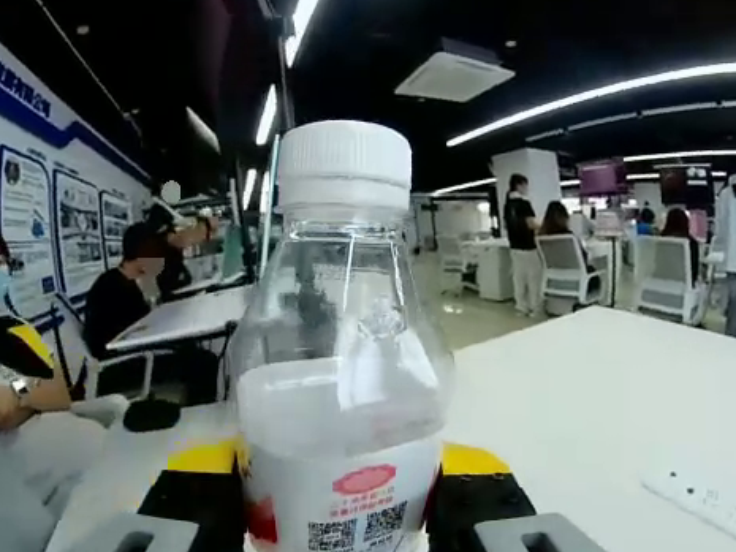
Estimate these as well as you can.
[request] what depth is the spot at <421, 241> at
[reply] 220.4 inches
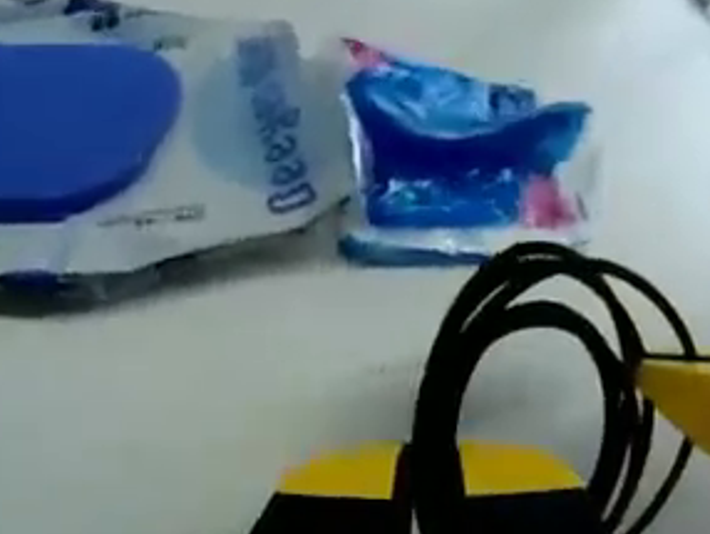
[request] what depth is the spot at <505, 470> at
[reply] 3.5 inches
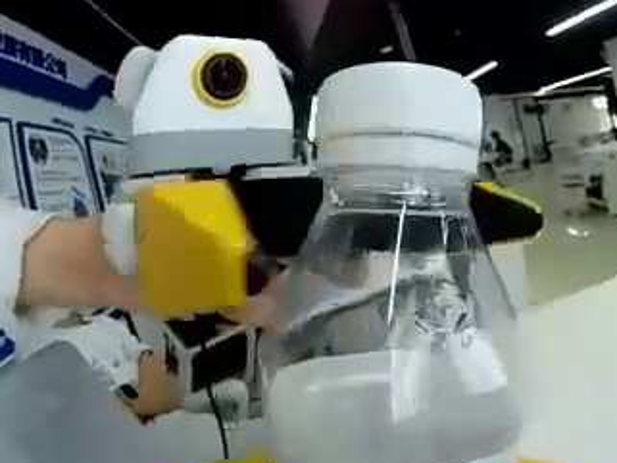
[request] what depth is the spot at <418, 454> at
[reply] 2.3 inches
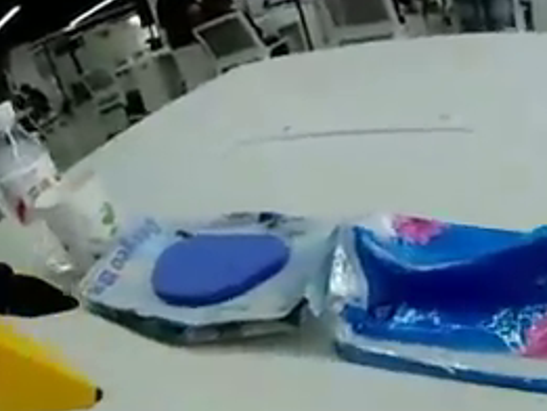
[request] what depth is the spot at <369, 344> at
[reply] 8.1 inches
